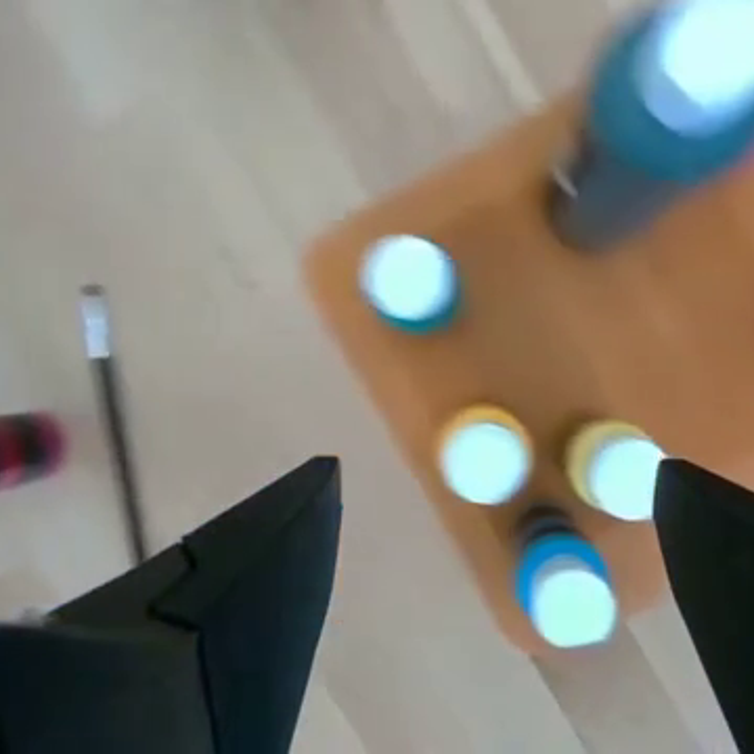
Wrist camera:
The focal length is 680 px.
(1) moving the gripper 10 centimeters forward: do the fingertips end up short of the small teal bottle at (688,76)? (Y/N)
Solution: N
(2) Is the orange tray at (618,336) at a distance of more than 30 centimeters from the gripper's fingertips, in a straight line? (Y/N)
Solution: N
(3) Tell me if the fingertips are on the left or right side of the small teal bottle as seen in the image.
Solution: left
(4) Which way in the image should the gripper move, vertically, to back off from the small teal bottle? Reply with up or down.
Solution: down
